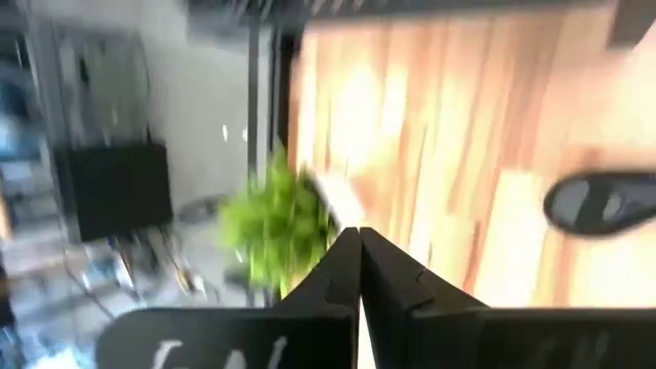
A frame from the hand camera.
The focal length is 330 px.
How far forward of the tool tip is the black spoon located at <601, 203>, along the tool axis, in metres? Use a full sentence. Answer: Ignoring sideways offset, the black spoon located at <601, 203> is ahead of the fingertips along the tool axis by 0.125 m.
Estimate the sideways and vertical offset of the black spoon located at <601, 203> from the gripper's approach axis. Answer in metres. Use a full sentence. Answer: The alignment correction needed for the black spoon located at <601, 203> in the tool frame is 0.186 m right and 0.037 m down.
